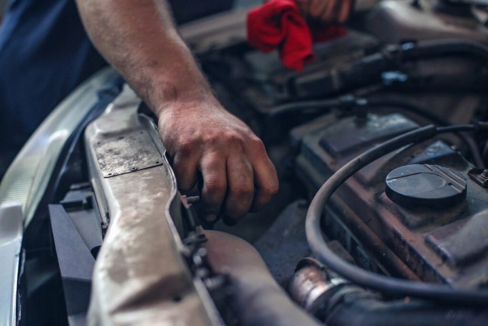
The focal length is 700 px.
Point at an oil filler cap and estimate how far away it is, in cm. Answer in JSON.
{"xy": [425, 186], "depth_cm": 59.3}
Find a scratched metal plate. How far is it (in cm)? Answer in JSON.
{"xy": [127, 154], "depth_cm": 67.1}
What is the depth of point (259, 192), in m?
0.64
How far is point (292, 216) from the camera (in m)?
0.77
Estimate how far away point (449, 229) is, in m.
0.56
